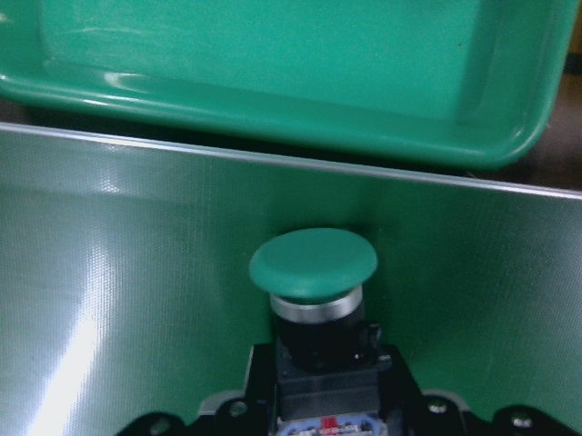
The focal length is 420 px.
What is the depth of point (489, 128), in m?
0.191
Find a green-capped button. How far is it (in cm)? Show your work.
Position in the image: (310, 265)
Edges: (250, 265), (376, 265)
Apparent span = 376 - 250 = 126 px
Real span ≈ 3.9 cm
Depth = focal length × real span / apparent span = 420 × 3.9 / 126 = 13.0 cm
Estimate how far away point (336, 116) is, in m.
0.191
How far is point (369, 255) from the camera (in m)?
0.131
